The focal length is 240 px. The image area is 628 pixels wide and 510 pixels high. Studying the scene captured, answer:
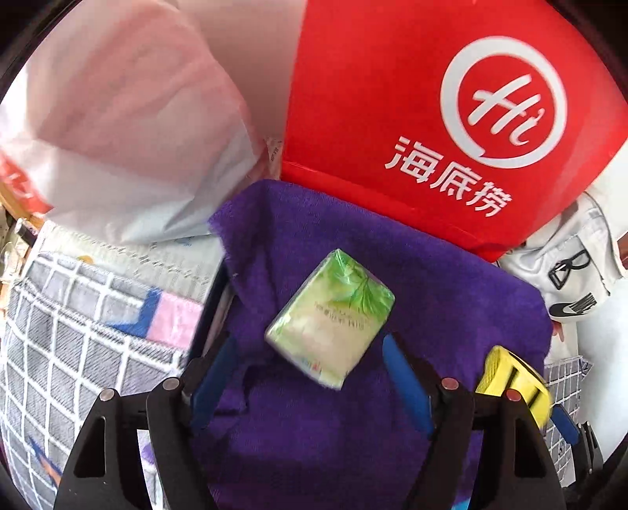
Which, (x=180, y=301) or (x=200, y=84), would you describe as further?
(x=180, y=301)

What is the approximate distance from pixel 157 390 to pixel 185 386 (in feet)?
0.034

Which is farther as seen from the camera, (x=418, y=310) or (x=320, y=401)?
(x=418, y=310)

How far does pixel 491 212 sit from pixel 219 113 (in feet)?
0.640

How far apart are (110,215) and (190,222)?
57mm

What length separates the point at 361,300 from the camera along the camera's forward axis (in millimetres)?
151

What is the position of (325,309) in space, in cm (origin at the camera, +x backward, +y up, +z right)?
(-14.1, -2.2, 0.9)

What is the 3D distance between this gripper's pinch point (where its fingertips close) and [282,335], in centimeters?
1.5

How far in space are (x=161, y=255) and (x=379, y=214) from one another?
0.170 m

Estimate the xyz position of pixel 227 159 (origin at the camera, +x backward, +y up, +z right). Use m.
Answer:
(-0.141, 0.075, -0.055)

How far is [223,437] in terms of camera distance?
0.385 ft

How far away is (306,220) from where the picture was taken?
16.9cm

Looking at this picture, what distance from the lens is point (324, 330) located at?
13.6 centimetres

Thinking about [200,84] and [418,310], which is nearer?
[200,84]

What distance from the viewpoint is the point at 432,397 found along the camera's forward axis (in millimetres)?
64

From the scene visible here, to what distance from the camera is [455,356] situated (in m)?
0.170

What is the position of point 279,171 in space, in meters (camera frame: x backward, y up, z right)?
(-0.173, 0.078, -0.024)

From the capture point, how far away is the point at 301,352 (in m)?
0.128

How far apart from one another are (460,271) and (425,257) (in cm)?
4.1

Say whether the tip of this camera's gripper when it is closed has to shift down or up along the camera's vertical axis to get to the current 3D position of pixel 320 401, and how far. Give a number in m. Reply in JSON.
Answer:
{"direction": "down", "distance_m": 0.048}

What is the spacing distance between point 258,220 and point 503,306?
25.1 centimetres

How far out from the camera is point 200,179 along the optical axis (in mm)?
132

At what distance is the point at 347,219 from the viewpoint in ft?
0.551

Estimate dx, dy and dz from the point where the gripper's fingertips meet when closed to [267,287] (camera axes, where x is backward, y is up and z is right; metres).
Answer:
(-0.027, 0.025, -0.028)

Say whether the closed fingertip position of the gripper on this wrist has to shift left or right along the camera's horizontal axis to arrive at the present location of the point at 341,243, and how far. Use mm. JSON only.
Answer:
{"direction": "right", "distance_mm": 23}

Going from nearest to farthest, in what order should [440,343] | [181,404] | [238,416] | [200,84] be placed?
[181,404]
[200,84]
[238,416]
[440,343]

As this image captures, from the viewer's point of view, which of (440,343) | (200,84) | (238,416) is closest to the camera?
(200,84)
